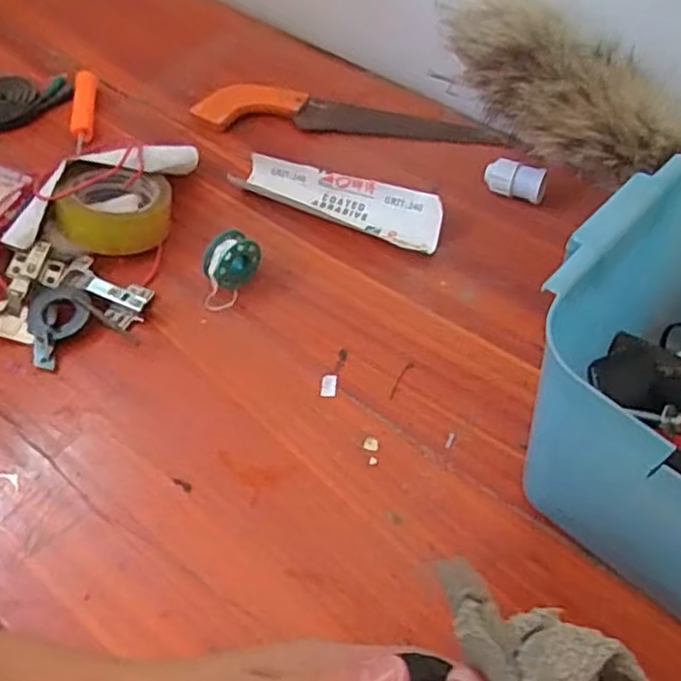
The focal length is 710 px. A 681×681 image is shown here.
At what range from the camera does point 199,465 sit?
0.610 meters

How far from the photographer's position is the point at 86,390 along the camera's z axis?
26.27 inches

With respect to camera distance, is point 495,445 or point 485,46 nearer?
point 495,445

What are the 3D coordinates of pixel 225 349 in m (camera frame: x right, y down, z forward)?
(-0.107, 0.008, 0.684)

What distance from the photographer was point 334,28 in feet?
3.434

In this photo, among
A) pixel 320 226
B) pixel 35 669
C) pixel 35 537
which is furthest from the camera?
pixel 320 226

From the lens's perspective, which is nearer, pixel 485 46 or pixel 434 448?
pixel 434 448

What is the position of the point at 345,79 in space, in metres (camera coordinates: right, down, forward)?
(0.007, -0.344, 0.947)

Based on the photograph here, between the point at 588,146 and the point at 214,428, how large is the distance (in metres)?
0.421

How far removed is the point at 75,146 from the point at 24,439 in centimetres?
40.6

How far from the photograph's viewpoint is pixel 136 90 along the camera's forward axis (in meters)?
0.945

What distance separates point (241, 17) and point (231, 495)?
73.7 centimetres

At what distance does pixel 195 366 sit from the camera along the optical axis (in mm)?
672

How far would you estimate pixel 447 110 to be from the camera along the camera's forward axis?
2.857 feet

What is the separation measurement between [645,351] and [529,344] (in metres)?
0.120

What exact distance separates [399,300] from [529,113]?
0.705 ft

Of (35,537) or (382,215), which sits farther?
(382,215)

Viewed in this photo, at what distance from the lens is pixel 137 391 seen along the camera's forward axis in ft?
2.181

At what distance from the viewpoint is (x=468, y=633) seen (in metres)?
0.237

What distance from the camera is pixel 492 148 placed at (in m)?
0.830

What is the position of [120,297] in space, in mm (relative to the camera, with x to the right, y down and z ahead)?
(-209, -40, 700)

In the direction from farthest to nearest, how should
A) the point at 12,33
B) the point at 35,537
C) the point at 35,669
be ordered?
the point at 12,33 → the point at 35,537 → the point at 35,669

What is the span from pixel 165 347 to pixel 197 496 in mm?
163
